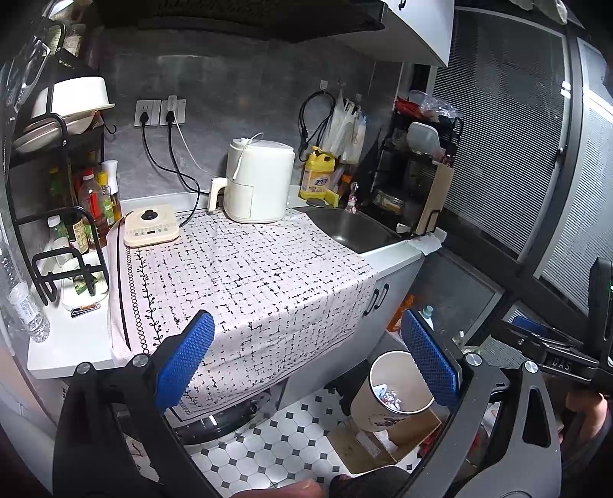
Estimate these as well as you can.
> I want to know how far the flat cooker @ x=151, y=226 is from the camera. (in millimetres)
573 mm
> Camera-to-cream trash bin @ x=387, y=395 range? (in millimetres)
718 mm
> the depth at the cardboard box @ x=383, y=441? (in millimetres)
598 mm
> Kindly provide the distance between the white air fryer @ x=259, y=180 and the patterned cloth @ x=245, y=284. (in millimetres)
322 mm
